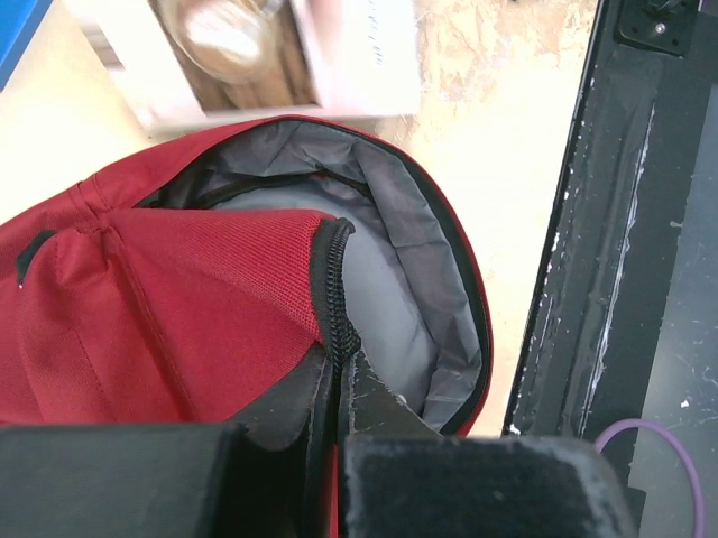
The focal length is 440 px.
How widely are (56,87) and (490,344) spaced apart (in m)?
0.417

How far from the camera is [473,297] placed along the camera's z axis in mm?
310

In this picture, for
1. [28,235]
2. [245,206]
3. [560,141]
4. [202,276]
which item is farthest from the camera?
[560,141]

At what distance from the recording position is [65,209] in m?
0.264

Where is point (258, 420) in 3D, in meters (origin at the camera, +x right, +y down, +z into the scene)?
(-0.019, 0.026, 0.078)

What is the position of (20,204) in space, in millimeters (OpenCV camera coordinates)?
(-289, -57, 361)

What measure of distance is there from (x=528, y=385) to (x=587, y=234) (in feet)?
0.473

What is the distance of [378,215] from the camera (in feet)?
1.149

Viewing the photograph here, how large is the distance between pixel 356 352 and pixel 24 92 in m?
0.420

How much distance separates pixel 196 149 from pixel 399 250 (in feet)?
0.533

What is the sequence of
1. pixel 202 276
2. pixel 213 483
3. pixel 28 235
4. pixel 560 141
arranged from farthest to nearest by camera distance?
pixel 560 141 > pixel 28 235 > pixel 202 276 > pixel 213 483

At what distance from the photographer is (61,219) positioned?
10.24 inches

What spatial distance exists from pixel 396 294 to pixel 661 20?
0.370 meters

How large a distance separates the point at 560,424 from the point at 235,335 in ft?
1.035

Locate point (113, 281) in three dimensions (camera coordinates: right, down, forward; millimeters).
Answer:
(-137, 5, 236)

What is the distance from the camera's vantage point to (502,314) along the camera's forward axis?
1.253ft

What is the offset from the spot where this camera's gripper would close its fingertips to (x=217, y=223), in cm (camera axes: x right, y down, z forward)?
(-4.7, -4.3, 1.4)

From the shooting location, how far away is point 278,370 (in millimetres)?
150

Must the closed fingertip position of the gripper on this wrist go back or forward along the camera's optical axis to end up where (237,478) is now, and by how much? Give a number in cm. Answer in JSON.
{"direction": "back", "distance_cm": 10.7}

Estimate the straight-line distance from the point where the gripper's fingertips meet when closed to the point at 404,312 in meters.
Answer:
0.203

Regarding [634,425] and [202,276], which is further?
[634,425]

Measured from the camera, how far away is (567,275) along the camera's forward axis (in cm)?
38.6

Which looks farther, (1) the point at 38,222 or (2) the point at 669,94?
(2) the point at 669,94

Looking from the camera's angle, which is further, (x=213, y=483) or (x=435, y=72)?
(x=435, y=72)

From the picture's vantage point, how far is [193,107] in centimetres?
34.4

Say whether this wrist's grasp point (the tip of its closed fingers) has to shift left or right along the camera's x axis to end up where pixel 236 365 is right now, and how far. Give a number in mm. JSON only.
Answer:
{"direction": "left", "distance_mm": 43}

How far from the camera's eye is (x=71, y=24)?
0.377m
